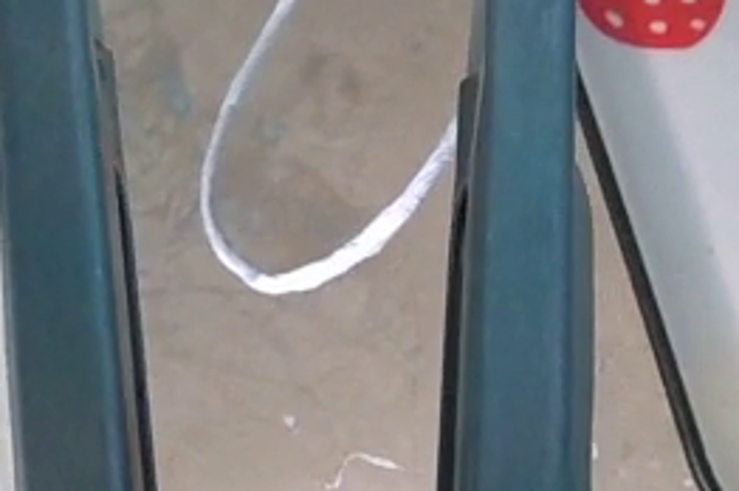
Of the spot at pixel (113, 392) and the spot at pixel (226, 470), the spot at pixel (113, 392) is higher.
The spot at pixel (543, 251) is twenty-seven centimetres above the table.
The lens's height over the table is thirty-five centimetres.
